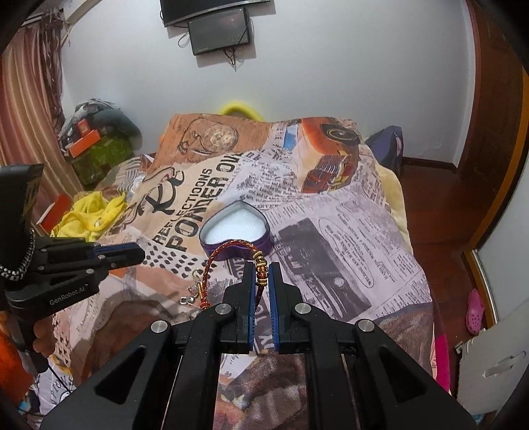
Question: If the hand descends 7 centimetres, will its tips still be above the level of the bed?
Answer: Yes.

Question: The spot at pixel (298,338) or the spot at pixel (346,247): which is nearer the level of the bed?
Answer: The spot at pixel (346,247).

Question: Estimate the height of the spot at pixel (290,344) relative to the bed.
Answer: 13.2 centimetres.

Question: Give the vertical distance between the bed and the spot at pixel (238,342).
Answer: 13.5 centimetres.

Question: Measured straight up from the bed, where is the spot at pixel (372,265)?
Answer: 0.0 centimetres.

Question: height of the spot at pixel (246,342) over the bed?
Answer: 13.5 centimetres.

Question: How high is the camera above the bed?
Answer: 21.1 centimetres.

